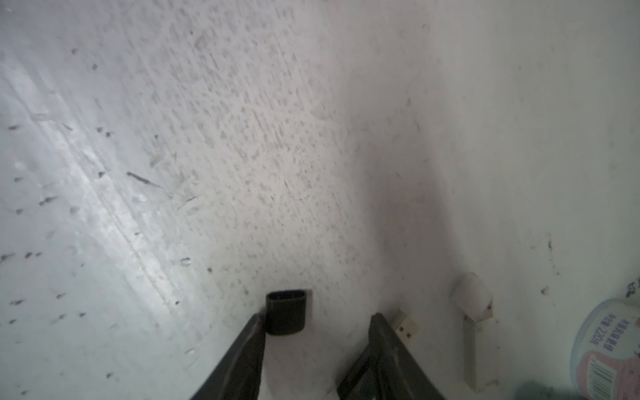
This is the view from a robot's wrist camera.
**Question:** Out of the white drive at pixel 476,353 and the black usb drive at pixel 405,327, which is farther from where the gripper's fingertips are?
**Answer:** white drive

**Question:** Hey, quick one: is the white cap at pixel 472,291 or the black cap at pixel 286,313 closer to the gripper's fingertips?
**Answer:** black cap

